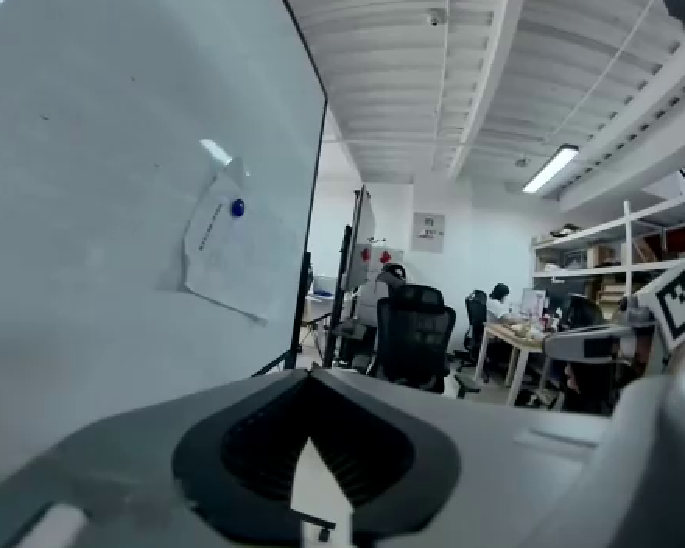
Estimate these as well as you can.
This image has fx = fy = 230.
Prompt: Next, the distance between the paper near (229, 259) and pixel (97, 333).
Options: 43 centimetres | 23 centimetres
Response: 23 centimetres

Prompt: Next, the distance between pixel (335, 117) and pixel (173, 112).
Options: 672 centimetres | 409 centimetres | 249 centimetres | 151 centimetres
Response: 249 centimetres

Prompt: Next, the distance between pixel (379, 39) and pixel (464, 161).
Options: 51 centimetres | 183 centimetres | 97 centimetres | 27 centimetres
Response: 183 centimetres

Prompt: Next, the distance between pixel (117, 95) and pixel (240, 223).
Options: 9 centimetres | 28 centimetres | 16 centimetres
Response: 28 centimetres

Prompt: Please tell me the depth of the paper near (229, 259) as seen from the camera.
Options: 36 centimetres | 20 centimetres
Response: 36 centimetres

